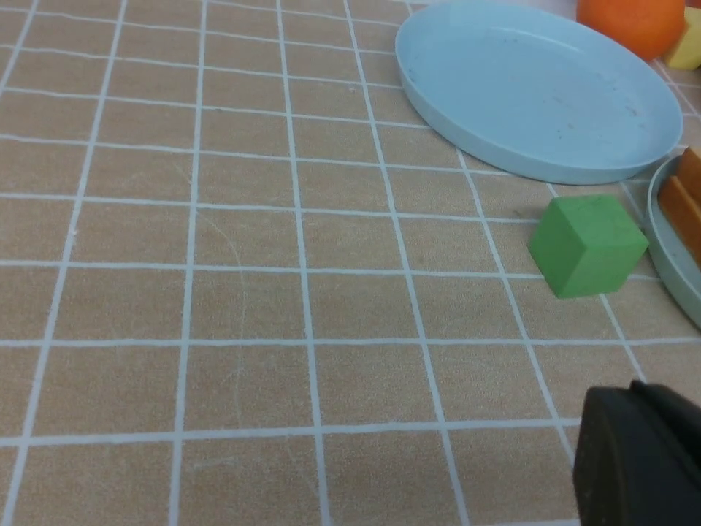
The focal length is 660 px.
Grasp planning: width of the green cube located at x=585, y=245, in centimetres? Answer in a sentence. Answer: The width across the green cube located at x=585, y=245 works out to 4.7cm.
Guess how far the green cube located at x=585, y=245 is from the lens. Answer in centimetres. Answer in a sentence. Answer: As far as I can tell, the green cube located at x=585, y=245 is 28.4cm from the camera.
